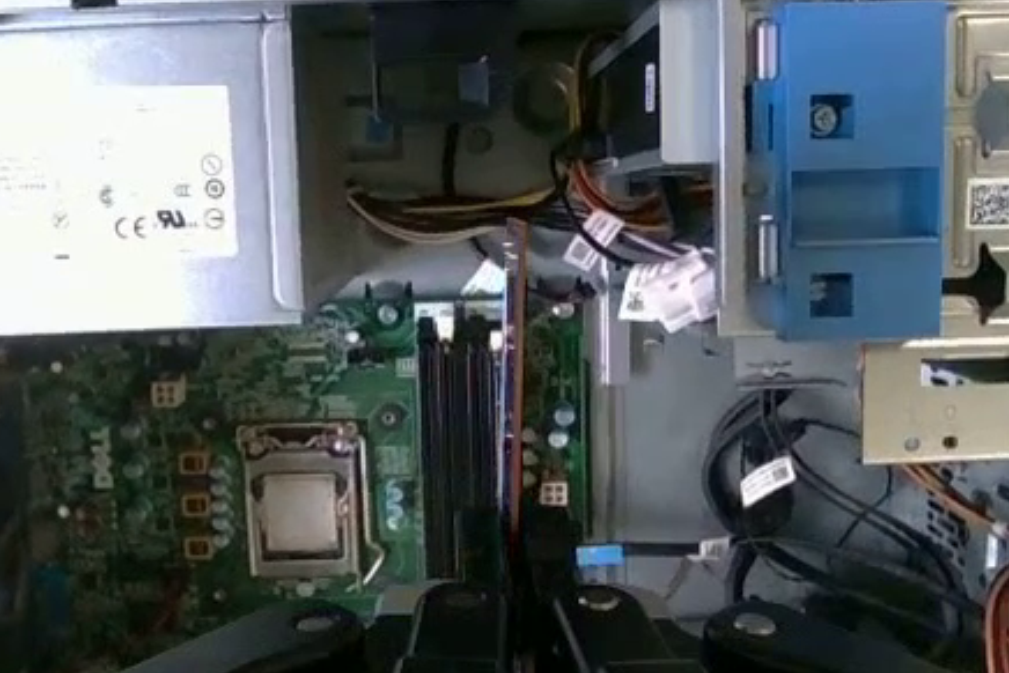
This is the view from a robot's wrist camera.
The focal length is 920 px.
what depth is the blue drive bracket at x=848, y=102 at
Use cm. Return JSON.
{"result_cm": 22.0}
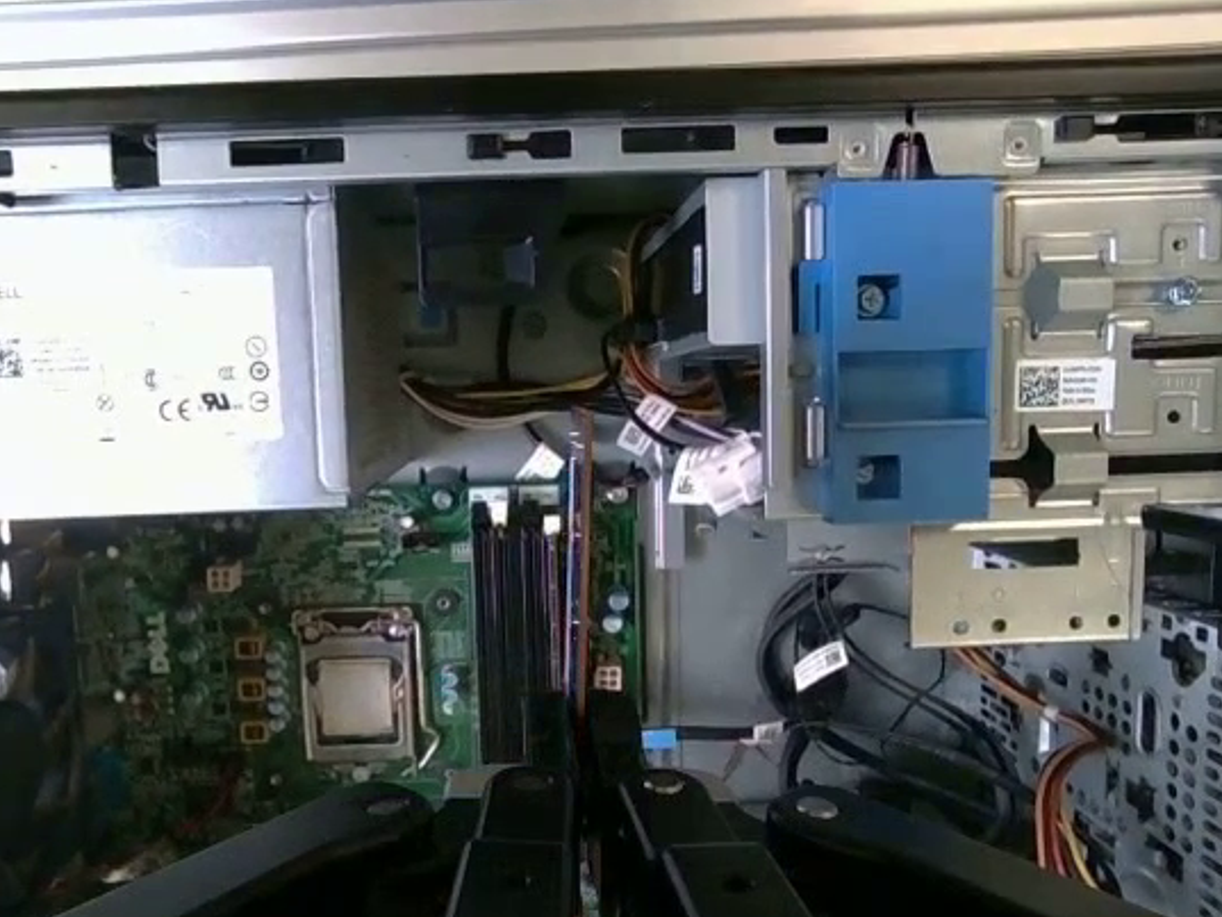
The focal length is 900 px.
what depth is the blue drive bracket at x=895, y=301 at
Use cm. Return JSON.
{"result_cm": 21.6}
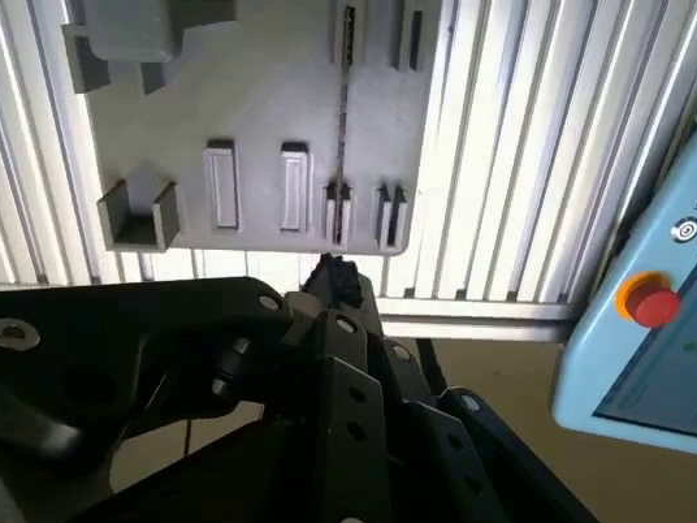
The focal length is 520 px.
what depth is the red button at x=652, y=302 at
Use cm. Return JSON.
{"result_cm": 32.8}
